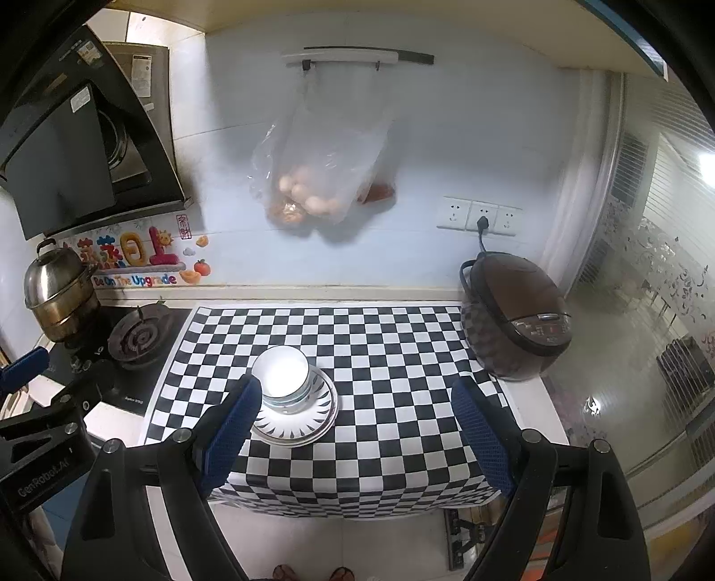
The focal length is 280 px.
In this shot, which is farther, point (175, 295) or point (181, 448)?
point (175, 295)

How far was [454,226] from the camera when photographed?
719 millimetres

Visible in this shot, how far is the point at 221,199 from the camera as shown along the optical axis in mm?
648

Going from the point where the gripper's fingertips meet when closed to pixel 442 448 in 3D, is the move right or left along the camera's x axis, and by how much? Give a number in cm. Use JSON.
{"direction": "right", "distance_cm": 17.6}

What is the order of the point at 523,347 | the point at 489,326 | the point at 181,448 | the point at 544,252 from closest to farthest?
1. the point at 181,448
2. the point at 523,347
3. the point at 489,326
4. the point at 544,252

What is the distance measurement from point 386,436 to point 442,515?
89.5 cm

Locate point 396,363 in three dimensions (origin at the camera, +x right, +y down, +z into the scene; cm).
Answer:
(10.0, 15.8, 66.7)

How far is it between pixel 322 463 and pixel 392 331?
0.41 meters

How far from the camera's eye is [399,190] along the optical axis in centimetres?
65.6

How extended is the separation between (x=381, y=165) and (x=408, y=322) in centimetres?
44.1

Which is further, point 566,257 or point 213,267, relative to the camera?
point 213,267

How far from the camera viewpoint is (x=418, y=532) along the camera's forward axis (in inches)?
34.41

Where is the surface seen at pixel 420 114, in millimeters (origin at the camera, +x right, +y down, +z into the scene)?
(153, -442, 527)

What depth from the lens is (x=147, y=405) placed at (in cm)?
49.7

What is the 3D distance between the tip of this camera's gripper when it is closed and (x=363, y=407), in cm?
48.1

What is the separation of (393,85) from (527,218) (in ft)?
1.79

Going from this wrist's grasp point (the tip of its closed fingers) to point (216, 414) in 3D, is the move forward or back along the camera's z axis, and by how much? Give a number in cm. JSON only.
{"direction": "back", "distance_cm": 4.3}

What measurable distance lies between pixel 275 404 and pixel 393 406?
0.26m

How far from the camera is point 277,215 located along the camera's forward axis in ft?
2.12

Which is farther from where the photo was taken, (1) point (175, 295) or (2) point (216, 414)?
(1) point (175, 295)

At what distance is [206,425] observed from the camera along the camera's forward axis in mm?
80

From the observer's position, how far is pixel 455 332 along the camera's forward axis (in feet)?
2.48

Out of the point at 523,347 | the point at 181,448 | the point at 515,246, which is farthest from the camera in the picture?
the point at 515,246

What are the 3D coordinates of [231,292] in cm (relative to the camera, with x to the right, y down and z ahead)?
(-40.8, -2.6, 83.0)

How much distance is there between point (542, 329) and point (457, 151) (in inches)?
18.56

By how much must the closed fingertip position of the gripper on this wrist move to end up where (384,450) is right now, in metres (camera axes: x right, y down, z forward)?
(0.055, 0.262, 0.356)

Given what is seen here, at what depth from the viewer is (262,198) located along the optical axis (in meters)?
0.60
